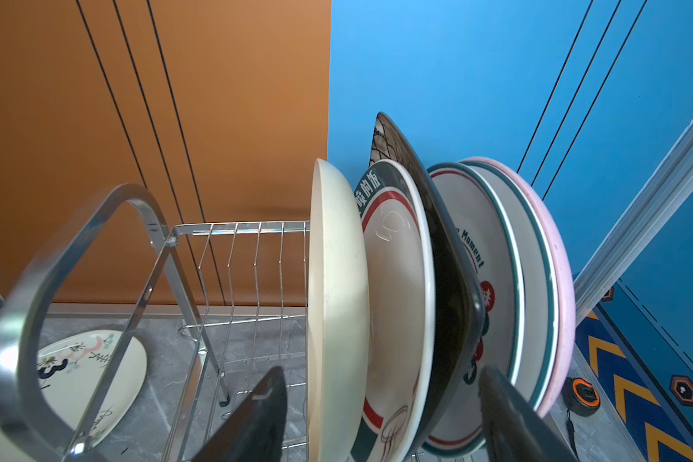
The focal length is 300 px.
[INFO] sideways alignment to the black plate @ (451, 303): 3 cm to the right
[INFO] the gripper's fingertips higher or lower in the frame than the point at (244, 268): lower
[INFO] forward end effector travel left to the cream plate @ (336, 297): 4 cm
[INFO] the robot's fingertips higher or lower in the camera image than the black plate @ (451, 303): lower
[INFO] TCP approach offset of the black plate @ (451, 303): 4 cm
